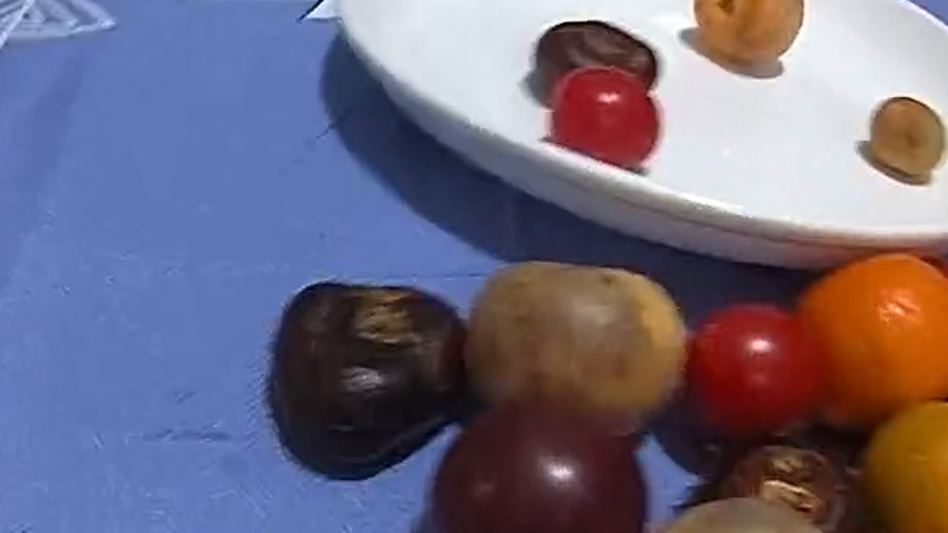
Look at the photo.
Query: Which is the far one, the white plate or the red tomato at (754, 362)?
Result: The white plate.
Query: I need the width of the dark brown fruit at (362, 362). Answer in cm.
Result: Roughly 4.1 centimeters.
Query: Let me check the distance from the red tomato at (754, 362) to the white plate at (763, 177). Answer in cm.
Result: Roughly 11.6 centimeters.
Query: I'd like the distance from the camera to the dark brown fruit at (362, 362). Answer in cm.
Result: Roughly 18.5 centimeters.
